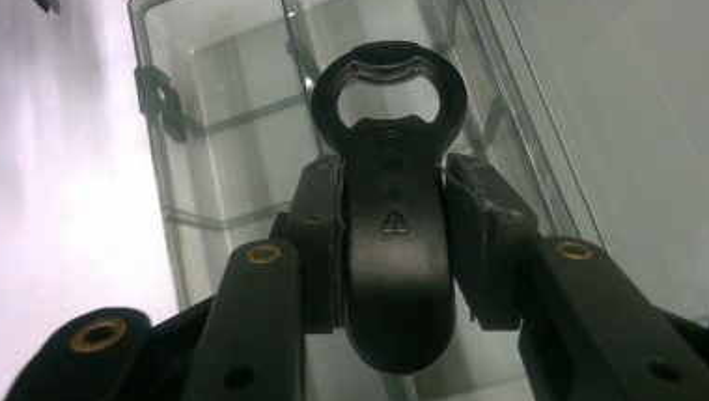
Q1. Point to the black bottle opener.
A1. [394, 207]

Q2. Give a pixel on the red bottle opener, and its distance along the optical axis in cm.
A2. Not in view.

